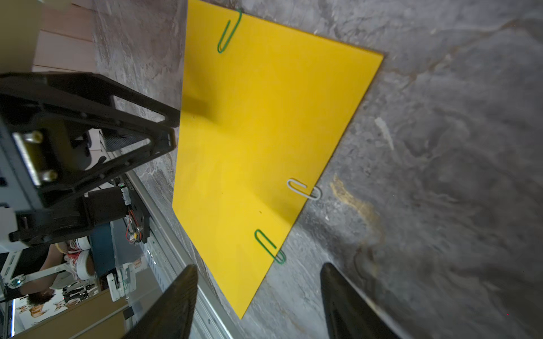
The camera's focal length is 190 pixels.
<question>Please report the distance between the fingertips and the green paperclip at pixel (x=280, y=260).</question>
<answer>4.0 centimeters</answer>
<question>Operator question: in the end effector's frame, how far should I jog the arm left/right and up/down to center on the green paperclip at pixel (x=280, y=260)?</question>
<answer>right 1.3 centimeters, down 2.5 centimeters</answer>
